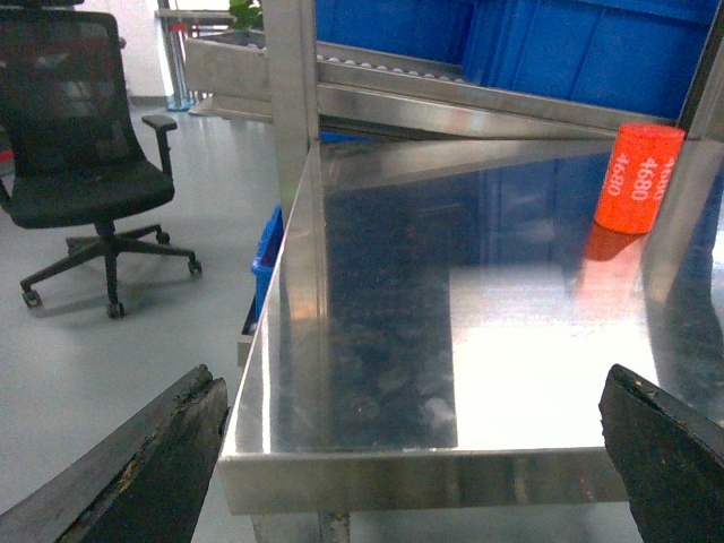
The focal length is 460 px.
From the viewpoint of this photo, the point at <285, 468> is 201 mm away.
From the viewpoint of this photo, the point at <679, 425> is 75 mm away.
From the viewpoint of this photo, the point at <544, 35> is 704 mm away.
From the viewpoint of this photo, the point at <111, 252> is 1805 mm away.
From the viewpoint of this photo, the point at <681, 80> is 731 mm away.
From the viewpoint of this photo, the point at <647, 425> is 83 mm away.
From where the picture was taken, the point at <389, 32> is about 1129 mm away.
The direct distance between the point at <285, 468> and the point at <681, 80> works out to 859 mm.
